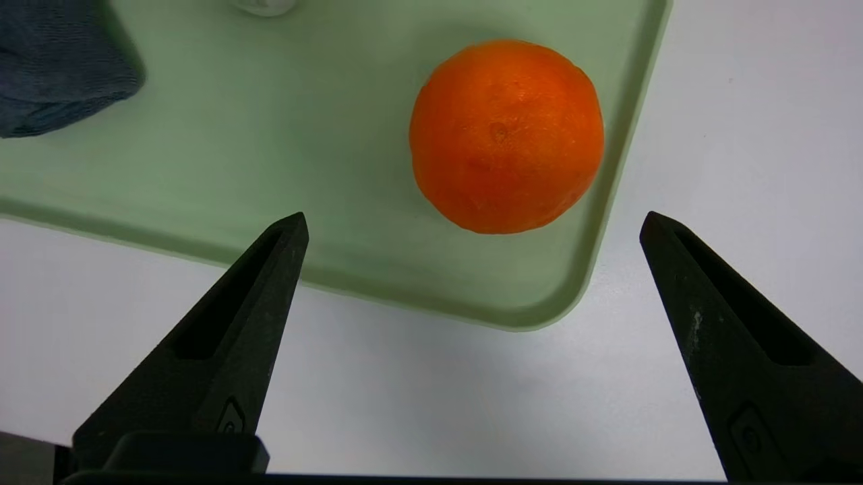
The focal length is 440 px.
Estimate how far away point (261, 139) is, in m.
0.215
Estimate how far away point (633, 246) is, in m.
0.216
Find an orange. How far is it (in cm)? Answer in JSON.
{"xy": [506, 135], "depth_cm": 13.9}
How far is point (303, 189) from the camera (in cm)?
21.9
